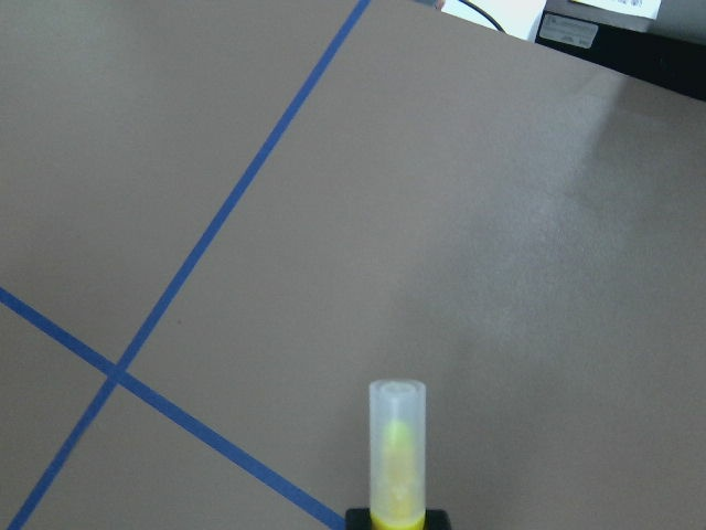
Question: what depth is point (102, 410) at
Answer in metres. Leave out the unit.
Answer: 0.384

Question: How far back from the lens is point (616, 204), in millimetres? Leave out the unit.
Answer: 379

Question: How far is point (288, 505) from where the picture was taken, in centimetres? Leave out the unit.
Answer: 34.7

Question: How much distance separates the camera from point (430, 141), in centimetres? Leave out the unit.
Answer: 41.5

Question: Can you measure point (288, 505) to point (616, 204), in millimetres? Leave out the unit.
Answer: 319

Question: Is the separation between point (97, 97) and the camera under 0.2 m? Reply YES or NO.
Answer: NO

